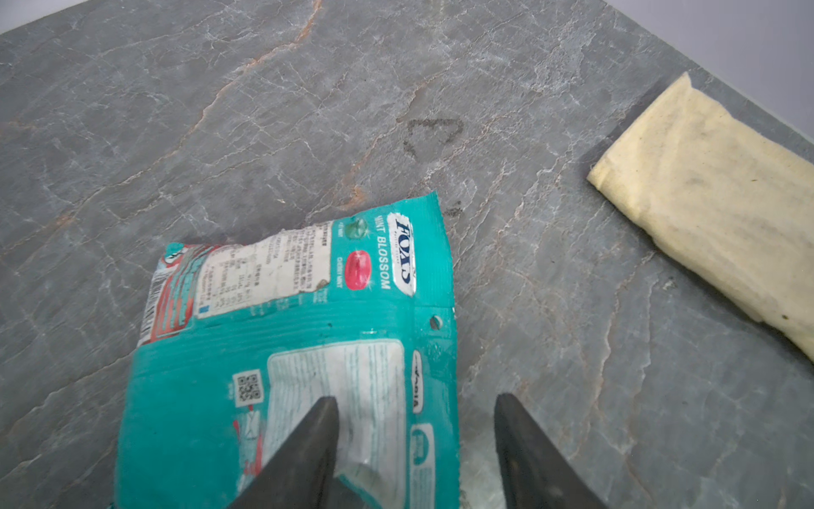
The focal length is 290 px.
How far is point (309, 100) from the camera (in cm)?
22.1
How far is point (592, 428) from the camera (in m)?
0.147
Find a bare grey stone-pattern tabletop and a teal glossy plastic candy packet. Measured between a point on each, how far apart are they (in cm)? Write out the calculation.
Bare grey stone-pattern tabletop: at (572, 352), depth ≈ 16.0 cm
Teal glossy plastic candy packet: at (308, 335), depth ≈ 10.8 cm
Difference across the image ≈ 13.1 cm
Depth difference = 16.0 - 10.8 = 5.2 cm
Total distance = √(difference across the image² + depth difference²) = √(13.1² + 5.2²) = 14.1 cm
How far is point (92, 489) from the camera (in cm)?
13.3
